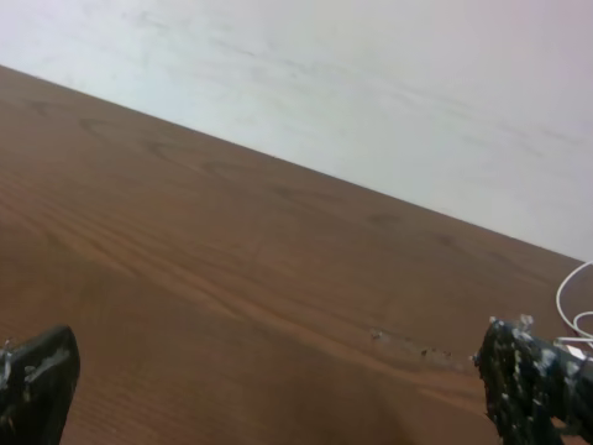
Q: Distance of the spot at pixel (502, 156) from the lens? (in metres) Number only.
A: 0.558
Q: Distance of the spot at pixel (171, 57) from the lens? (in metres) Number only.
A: 0.599
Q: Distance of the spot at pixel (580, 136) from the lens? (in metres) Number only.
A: 0.528
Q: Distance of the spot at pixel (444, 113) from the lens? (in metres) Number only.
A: 0.550
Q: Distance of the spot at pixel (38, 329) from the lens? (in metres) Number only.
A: 0.270
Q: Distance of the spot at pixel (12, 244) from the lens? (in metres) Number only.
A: 0.331
